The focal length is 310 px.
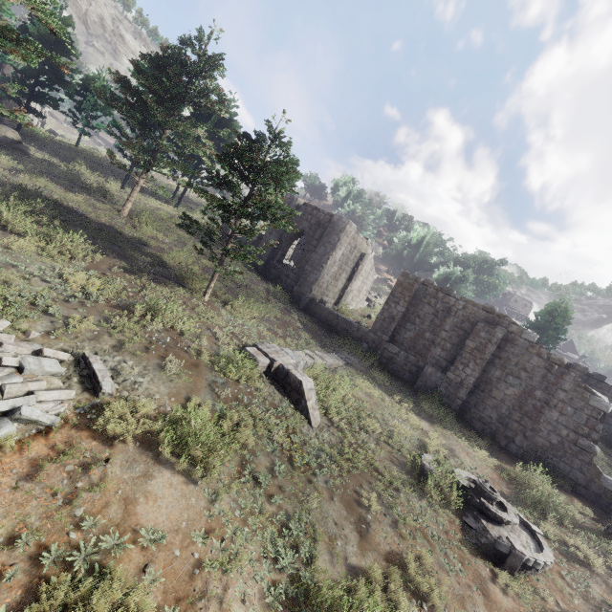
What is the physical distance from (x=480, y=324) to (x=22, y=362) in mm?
17754

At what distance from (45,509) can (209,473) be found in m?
2.55

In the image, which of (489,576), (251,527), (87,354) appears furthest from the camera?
(489,576)

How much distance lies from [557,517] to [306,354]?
10.6m

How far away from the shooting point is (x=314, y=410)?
1022 cm

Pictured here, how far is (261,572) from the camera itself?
505 centimetres

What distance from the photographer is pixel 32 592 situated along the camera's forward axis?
11.7 feet

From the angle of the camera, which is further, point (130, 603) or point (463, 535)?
point (463, 535)

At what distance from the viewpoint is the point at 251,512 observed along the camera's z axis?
5.91 m

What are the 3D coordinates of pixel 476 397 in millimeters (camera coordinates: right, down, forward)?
(8908, 4766, 15969)

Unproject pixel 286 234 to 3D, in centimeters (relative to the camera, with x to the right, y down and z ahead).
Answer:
(-148, -537, 2306)

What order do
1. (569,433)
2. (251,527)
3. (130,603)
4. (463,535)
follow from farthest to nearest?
(569,433) → (463,535) → (251,527) → (130,603)

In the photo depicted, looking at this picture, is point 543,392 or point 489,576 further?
point 543,392

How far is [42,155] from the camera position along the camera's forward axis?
22562 mm

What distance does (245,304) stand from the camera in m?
15.0

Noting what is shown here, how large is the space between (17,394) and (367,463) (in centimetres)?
873

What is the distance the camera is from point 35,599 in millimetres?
3525

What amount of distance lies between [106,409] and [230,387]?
11.3 feet

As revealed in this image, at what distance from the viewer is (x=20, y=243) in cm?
916

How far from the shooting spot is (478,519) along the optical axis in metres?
8.99

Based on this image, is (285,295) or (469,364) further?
(285,295)

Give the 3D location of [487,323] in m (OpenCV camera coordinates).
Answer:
(9.62, 0.94, 16.25)

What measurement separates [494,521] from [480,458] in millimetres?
4334
